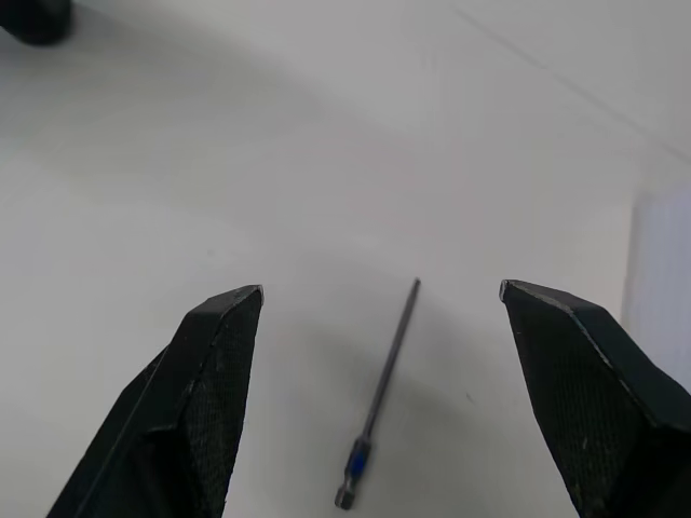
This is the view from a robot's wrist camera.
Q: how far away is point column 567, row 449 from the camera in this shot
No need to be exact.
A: roughly 0.07 meters
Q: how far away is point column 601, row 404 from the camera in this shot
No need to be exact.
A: roughly 0.06 meters
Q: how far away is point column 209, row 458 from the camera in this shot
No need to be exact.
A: roughly 0.07 meters
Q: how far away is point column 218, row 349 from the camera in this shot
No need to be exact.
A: roughly 0.07 meters
